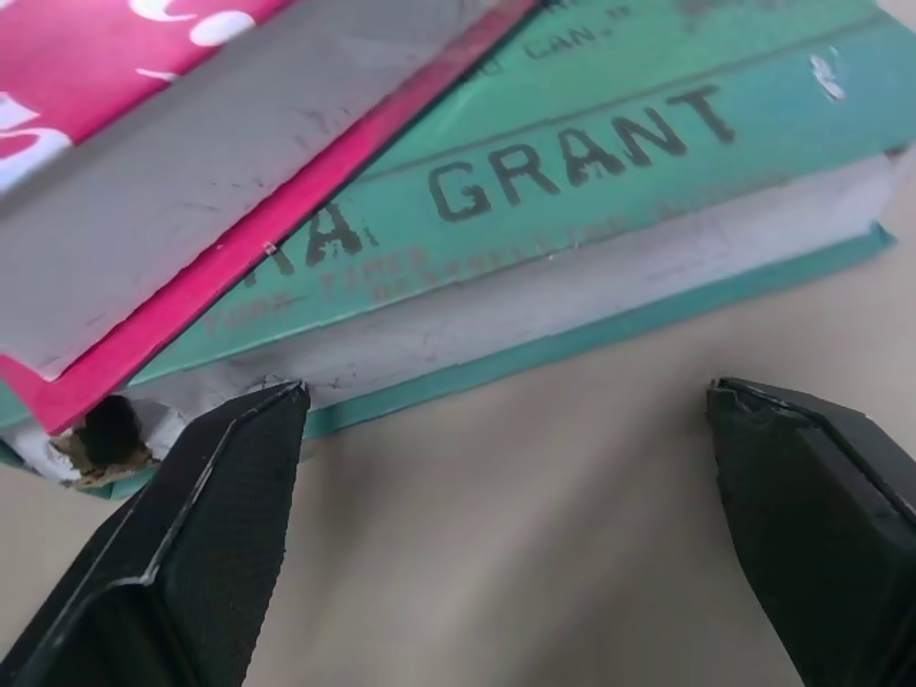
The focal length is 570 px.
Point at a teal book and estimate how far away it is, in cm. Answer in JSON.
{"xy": [650, 163], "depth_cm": 9.8}
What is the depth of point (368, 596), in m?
0.095
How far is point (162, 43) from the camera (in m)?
0.077
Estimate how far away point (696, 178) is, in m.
0.095
